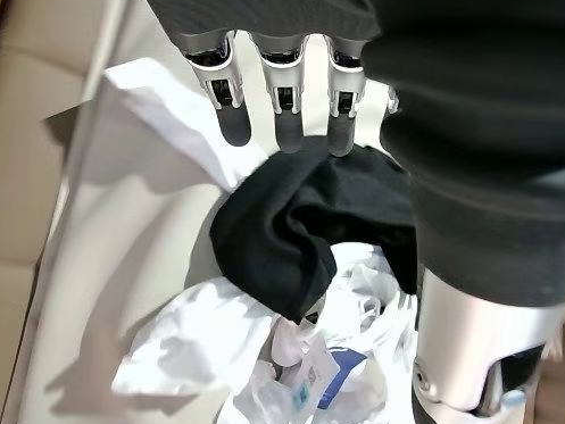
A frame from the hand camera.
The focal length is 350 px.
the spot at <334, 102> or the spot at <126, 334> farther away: the spot at <126, 334>
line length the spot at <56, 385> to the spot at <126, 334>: 9.0cm
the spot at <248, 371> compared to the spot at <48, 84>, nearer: the spot at <248, 371>
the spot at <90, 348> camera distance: 37.6cm
